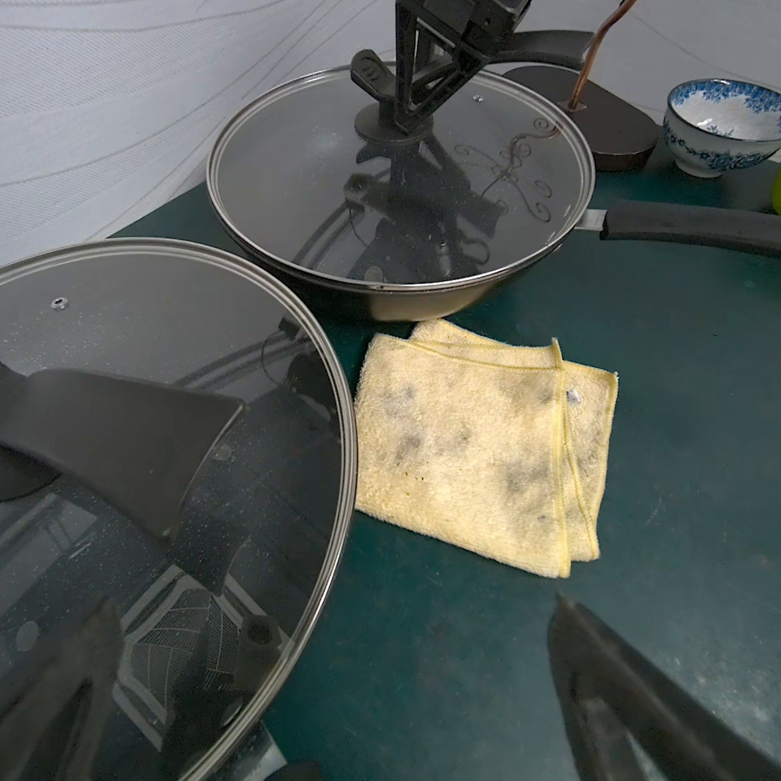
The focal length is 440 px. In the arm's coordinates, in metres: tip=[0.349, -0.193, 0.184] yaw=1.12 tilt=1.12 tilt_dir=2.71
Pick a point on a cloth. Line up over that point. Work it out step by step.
Cloth: pixel (481, 416)
Spot straight below the gripper: (352, 690)
Offset right in the picture ≈ 0.096 m
Offset up in the picture ≈ 0.151 m
Picture right, in the arm's axes = (cos(yaw), sin(yaw)) = (cos(1.12), sin(1.12)) = (0.436, 0.900)
Picture up, in the arm's axes = (-sin(yaw), cos(yaw)) = (-0.900, 0.436)
Move = offset right × picture right + offset up × picture up = 0.096 × (0.436, 0.900) + 0.151 × (-0.900, 0.436) = (-0.094, 0.152) m
New position = tip + move = (0.349, -0.193) + (-0.094, 0.152) = (0.255, -0.041) m
Length of the move = √((-0.094)² + 0.152²) = 0.179 m
Lined up to begin with (within 0.02 m)? 0.179 ≥ 0.02, so no
